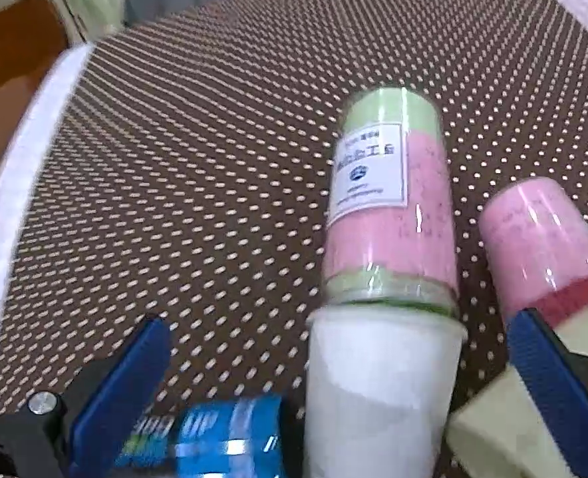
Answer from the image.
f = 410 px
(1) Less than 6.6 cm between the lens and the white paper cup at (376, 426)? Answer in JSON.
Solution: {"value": false}
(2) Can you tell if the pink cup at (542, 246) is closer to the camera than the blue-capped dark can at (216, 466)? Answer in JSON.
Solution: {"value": false}
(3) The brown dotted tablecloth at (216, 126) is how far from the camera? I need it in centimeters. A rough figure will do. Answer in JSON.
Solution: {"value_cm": 33}
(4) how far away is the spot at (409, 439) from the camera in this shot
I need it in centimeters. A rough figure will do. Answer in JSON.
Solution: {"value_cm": 14}
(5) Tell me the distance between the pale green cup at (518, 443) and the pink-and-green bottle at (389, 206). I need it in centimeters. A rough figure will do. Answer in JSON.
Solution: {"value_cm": 12}
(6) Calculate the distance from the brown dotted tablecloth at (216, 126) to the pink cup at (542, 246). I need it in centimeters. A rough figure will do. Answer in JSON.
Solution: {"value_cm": 26}
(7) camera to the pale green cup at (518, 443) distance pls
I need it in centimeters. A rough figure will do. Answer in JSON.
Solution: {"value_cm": 12}
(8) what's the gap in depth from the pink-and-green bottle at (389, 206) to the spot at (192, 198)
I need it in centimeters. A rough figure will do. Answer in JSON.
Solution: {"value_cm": 11}
